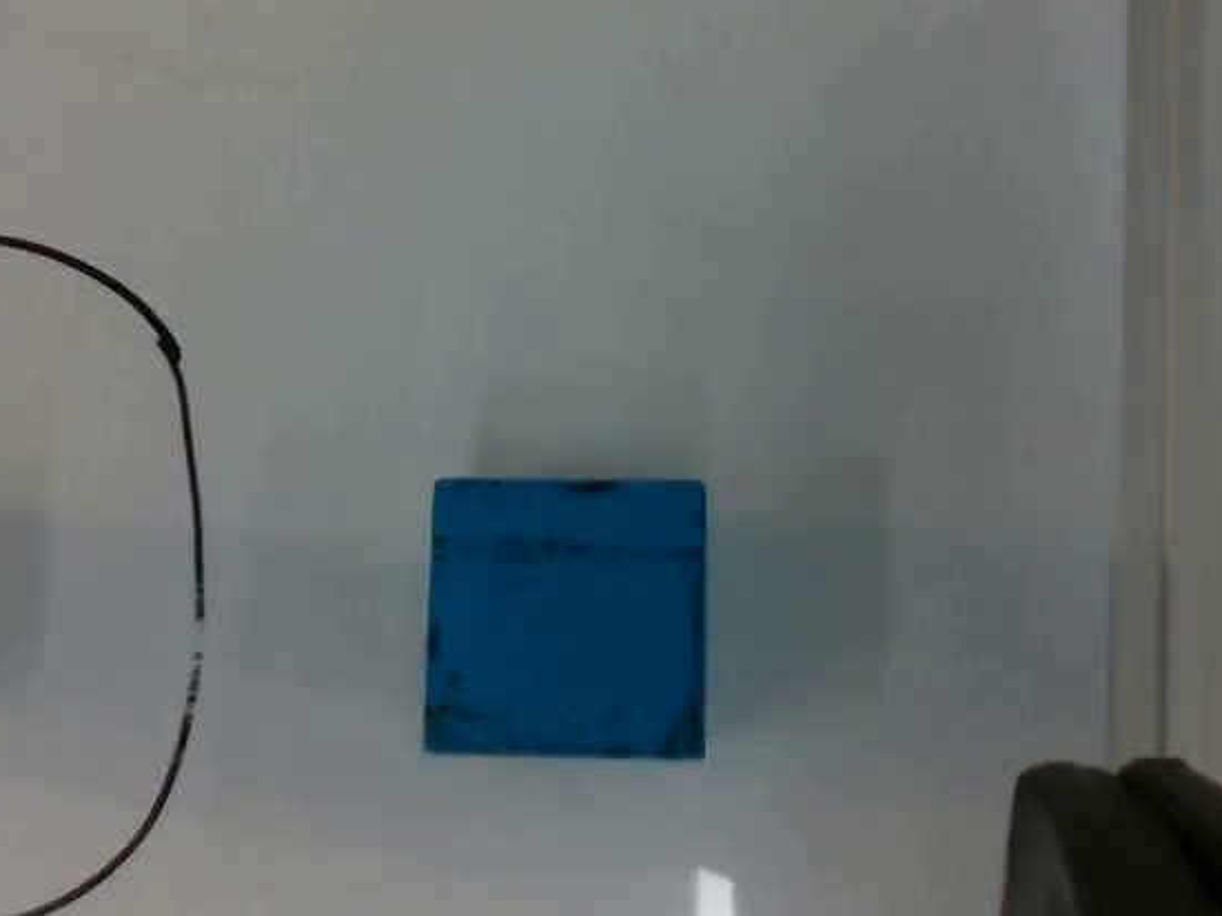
Side to side, the width of the blue cube located at x=566, y=617 is about 0.049 m.
The estimated depth of the blue cube located at x=566, y=617 from the camera is 0.238 m.
